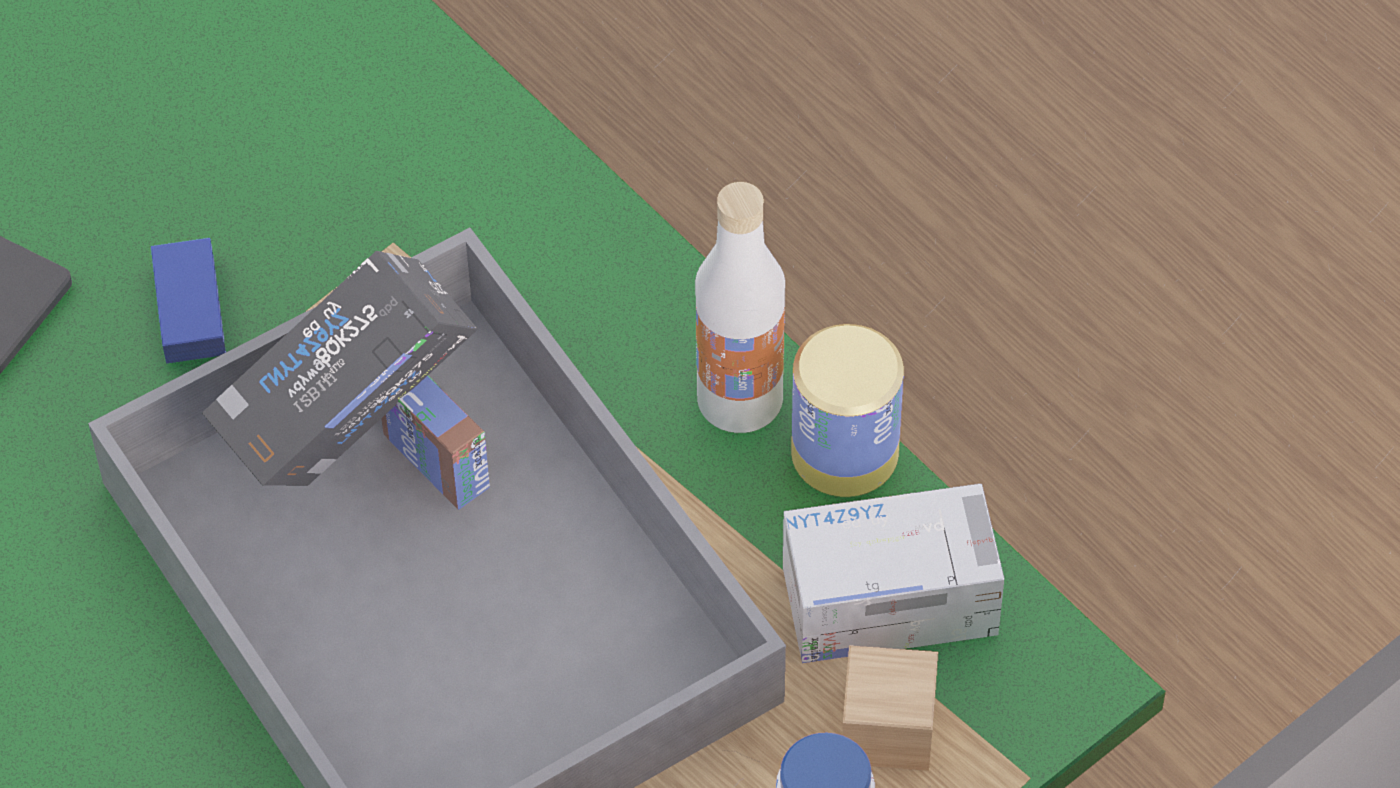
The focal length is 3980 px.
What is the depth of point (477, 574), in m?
2.702
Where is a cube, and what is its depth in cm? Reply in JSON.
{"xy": [891, 705], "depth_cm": 258.1}
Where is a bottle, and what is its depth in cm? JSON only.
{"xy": [740, 318], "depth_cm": 265.3}
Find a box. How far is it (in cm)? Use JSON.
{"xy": [339, 370], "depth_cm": 261.2}
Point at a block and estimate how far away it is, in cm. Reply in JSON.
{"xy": [188, 300], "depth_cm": 280.5}
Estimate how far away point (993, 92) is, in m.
3.985
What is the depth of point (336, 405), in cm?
261.2
